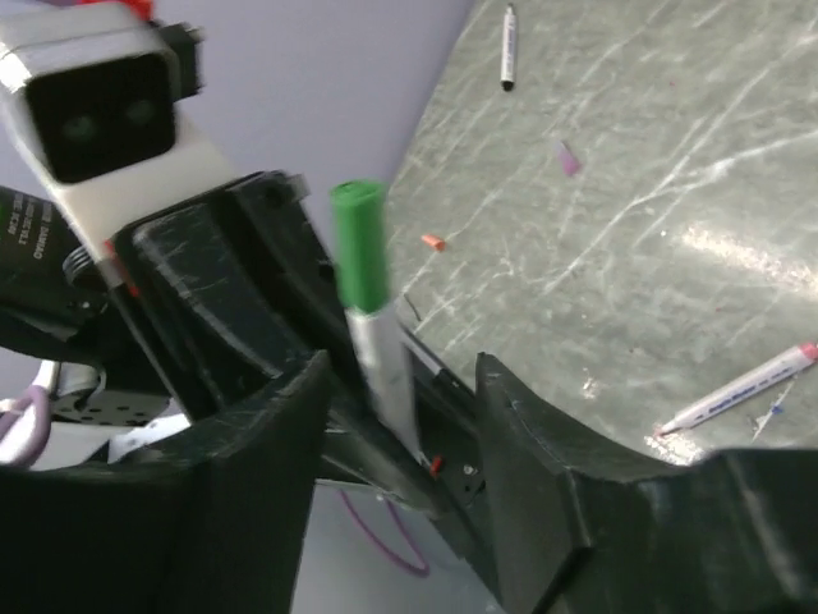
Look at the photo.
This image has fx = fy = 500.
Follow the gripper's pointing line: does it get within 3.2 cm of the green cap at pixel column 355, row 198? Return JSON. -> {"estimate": false}
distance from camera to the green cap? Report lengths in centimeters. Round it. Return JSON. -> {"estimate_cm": 11}
